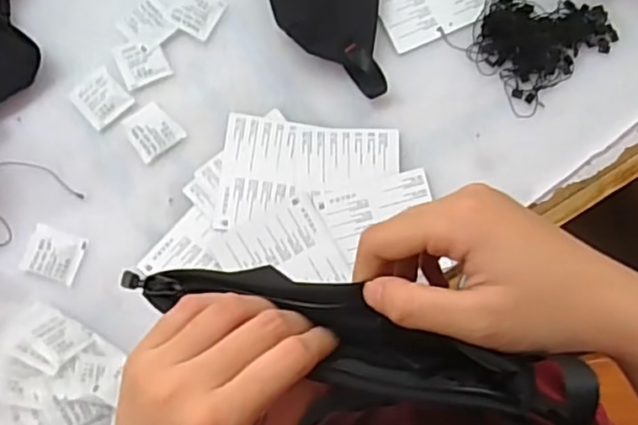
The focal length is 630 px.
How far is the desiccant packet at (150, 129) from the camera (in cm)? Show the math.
Edge pixels: (134, 149), (174, 120)
Real size ≈ 4.2 cm
Size in the image = √((174 − 134)² + (149 − 120)²) = 49 px
Depth = focal length × real size / size in the image = 630 × 4.2 / 49 = 54.0 cm
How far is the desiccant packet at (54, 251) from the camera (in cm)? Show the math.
Edge pixels: (27, 245), (80, 264)
Real size ≈ 4.7 cm
Size in the image = √((80 − 27)² + (264 − 245)²) = 56 px
Depth = focal length × real size / size in the image = 630 × 4.7 / 56 = 52.9 cm
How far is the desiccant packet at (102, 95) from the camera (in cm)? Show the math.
Edge pixels: (83, 80), (118, 118)
Real size ≈ 4.4 cm
Size in the image = √((118 − 83)² + (118 − 80)²) = 52 px
Depth = focal length × real size / size in the image = 630 × 4.4 / 52 = 53.3 cm
